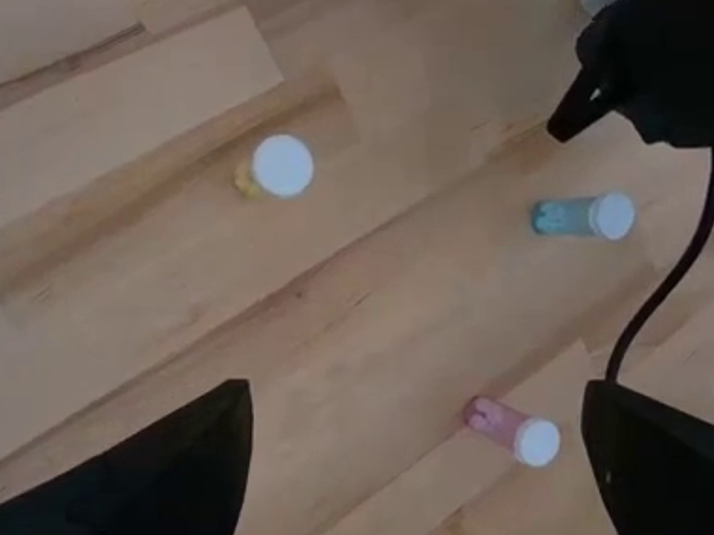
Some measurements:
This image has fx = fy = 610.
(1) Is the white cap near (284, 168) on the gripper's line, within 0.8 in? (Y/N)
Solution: N
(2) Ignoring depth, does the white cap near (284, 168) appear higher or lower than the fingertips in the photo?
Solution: higher
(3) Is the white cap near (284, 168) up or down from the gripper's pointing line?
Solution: up
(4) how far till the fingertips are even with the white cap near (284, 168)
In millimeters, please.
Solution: ~170 mm
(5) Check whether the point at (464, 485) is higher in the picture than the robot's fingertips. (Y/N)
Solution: N
